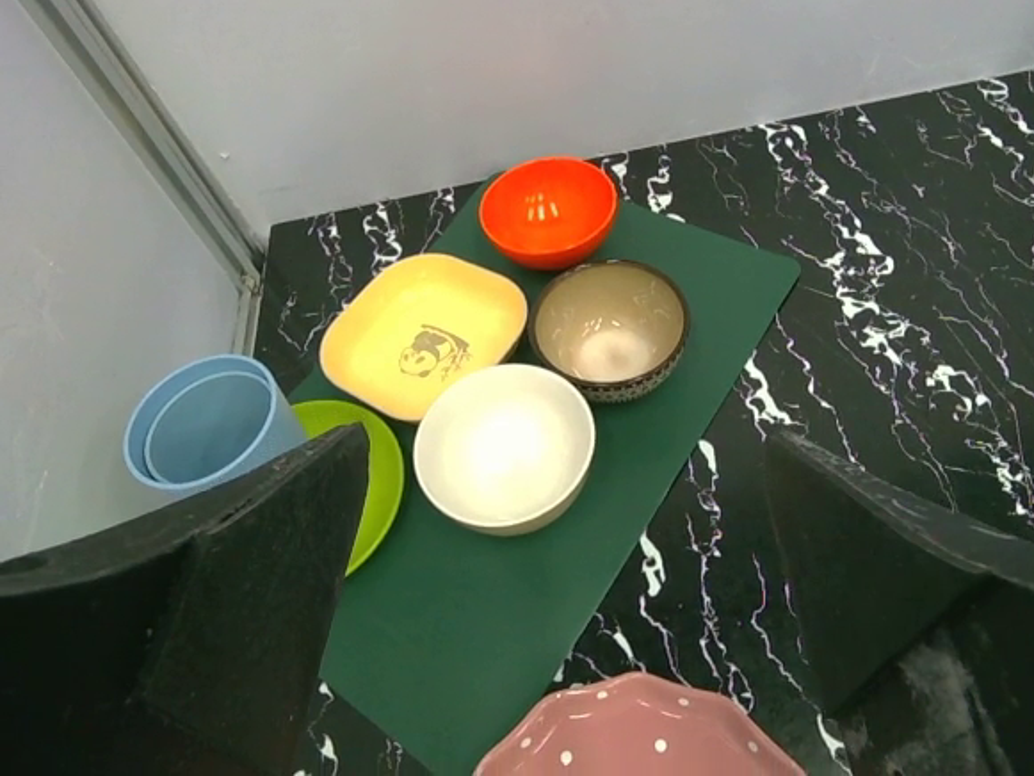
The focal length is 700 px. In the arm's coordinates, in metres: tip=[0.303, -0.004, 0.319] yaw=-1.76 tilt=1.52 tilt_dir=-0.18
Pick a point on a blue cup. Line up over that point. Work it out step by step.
Blue cup: at (216, 419)
Where the gripper would land: (637, 712)
Gap right in the image ≈ -0.248 m
Gap up in the image ≈ 0.151 m
Image right, in the arm's axes = (cos(yaw), sin(yaw)) = (cos(-1.76), sin(-1.76)) = (-0.188, -0.982)
Image up, in the arm's axes = (-sin(yaw), cos(yaw)) = (0.982, -0.188)
Move = gap right × image right + gap up × image up = -0.248 × (-0.188, -0.982) + 0.151 × (0.982, -0.188) = (0.195, 0.215) m
Target = tip + move = (0.303, -0.004) + (0.195, 0.215) = (0.498, 0.211) m
Length of the move = √(0.195² + 0.215²) = 0.290 m
Lined up already (within 0.02 m)? 0.290 ≥ 0.02, so no
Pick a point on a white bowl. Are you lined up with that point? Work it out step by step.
White bowl: at (504, 445)
Where the gripper would land: (637, 712)
Gap right in the image ≈ -0.080 m
Gap up in the image ≈ 0.160 m
Image right, in the arm's axes = (cos(yaw), sin(yaw)) = (cos(-1.76), sin(-1.76)) = (-0.188, -0.982)
Image up, in the arm's axes = (-sin(yaw), cos(yaw)) = (0.982, -0.188)
Move = gap right × image right + gap up × image up = -0.080 × (-0.188, -0.982) + 0.160 × (0.982, -0.188) = (0.172, 0.048) m
Target = tip + move = (0.303, -0.004) + (0.172, 0.048) = (0.475, 0.044) m
Length of the move = √(0.172² + 0.048²) = 0.179 m
Lined up (within 0.02 m)? 0.179 ≥ 0.02, so no
